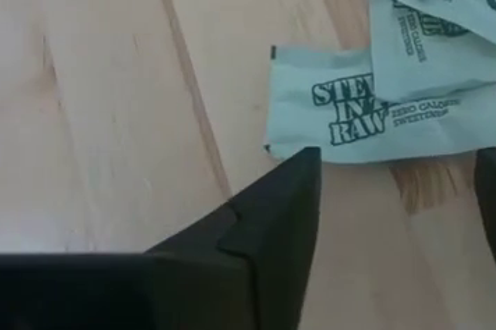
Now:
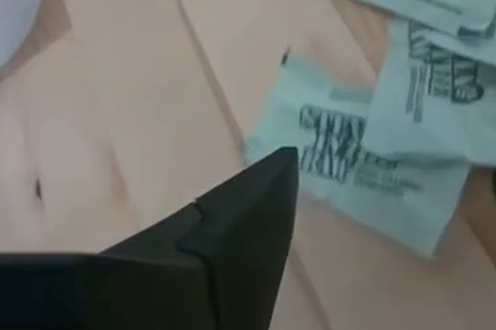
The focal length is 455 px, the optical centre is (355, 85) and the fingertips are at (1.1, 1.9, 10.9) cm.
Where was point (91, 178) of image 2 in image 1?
[19, 61]
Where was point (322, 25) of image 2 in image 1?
out of view
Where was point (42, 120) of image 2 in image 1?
out of view
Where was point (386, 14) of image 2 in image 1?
out of view
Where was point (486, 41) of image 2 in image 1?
[446, 1]
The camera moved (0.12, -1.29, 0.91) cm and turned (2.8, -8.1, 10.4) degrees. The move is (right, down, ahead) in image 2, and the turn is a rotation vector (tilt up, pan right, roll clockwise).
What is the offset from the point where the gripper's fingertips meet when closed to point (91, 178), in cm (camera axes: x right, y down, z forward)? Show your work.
In image 1: (19, 61)
Lens distortion: small
Without the rotation = (19, 61) rotated by (-2.8, 8.1, -10.4) degrees = (112, 135)
Shift in y = 135 − 178 = -43 px
Pixels from centre = 135 − 85 = 50 px
Depth = (focal length × move down − pixels from centre × move ahead) ÷ shift = (455 × (-1.29) − 50 × 0.91) ÷ (-43) = (-586.95 − 45.5) ÷ (-43) = -632.45 ÷ (-43) = 14.7 cm
Right of the camera = (x − centre x) × depth ÷ focal length = (91 − 355) × 14.7 ÷ 455 = -8.5 cm
Down from the camera = (y − centre y) × depth ÷ focal length = (178 − 85) × 14.7 ÷ 455 = 3.0 cm
Offset = (right, down, depth) − fingertips = (-8.5, 3.0, 14.7) − (1.1, 1.9, 10.9) = (-9.6, 1.1, 3.8) cm
Would the fingertips close on that exact spot? no
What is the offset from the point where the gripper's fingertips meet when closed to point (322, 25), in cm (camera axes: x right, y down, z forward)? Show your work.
In image 1: out of view, so can't triangulate
Depth ≈ 12.7 cm
Right of the camera = (x − centre x) × depth ÷ focal length = (322 − 355) × 12.7 ÷ 455 = -0.9 cm
Down from the camera = (y − centre y) × depth ÷ focal length = (25 − 85) × 12.7 ÷ 455 = -1.7 cm
Offset = (right, down, depth) − fingertips = (-0.9, -1.7, 12.7) − (1.1, 1.9, 10.9) = (-2.0, -3.6, 1.8) cm
Would the fingertips close on that exact spot? no
